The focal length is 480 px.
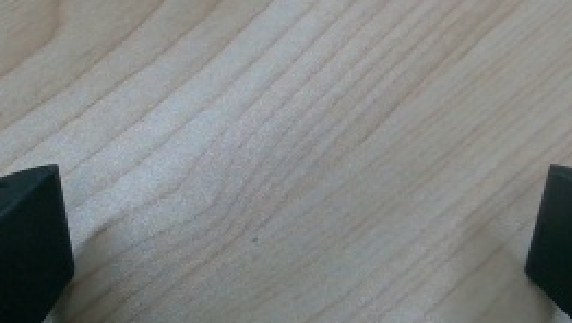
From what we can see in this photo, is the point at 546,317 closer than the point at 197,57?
Yes

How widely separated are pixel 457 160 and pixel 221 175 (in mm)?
59

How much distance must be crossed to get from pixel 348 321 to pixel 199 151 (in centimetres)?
5.3

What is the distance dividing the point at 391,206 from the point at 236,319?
0.04m

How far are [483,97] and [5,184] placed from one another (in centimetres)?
11.5

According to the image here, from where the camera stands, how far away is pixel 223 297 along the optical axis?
10.2cm

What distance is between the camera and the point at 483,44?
0.455ft

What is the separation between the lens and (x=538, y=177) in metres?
0.12

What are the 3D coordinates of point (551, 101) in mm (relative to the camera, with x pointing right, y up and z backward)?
(71, 16, -131)

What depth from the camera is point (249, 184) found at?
0.12 m

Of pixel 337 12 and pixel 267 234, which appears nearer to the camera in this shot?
pixel 267 234

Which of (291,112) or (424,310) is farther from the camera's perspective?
(291,112)

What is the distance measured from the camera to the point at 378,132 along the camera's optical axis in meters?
0.12

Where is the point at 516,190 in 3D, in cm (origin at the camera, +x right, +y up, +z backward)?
(5.6, -0.7, -11.8)

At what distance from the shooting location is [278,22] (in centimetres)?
13.8

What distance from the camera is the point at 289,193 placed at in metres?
0.11

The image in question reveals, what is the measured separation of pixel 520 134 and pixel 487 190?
0.78 inches

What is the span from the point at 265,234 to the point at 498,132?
0.219 ft

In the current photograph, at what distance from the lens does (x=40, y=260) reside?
7.7 cm

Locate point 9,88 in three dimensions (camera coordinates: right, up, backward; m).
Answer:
(-0.074, 0.020, -0.123)

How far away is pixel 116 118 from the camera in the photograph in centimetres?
12.1
